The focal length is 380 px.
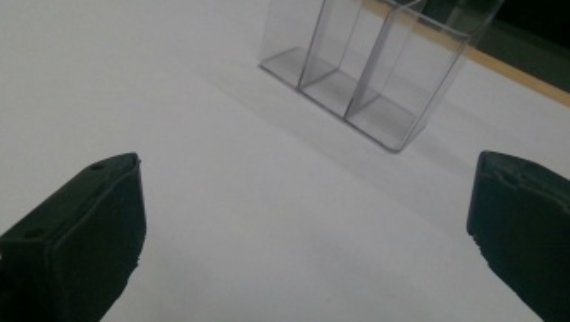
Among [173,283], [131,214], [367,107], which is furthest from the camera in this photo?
[367,107]

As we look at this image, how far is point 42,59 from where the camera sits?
234mm

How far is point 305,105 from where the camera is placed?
0.268 m

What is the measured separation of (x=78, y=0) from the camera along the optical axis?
11.68 inches

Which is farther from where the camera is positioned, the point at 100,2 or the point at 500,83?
the point at 500,83

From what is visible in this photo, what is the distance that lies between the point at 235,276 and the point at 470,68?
34.0cm

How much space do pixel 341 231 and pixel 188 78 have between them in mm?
148

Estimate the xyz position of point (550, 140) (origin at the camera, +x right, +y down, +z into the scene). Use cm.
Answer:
(22.0, -1.7, 31.5)

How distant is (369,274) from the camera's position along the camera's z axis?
0.181 meters

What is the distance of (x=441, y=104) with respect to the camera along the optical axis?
0.315 metres

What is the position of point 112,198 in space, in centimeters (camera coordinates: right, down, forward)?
(-3.4, 0.7, 7.3)

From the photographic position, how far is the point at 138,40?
0.905ft

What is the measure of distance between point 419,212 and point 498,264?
137 millimetres

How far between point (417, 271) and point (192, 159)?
0.130 metres

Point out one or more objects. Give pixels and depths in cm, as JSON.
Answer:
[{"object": "organizer", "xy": [374, 33], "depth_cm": 21.7}]

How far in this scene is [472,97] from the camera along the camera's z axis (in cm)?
33.9

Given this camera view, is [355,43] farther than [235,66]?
No

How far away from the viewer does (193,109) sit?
235 mm
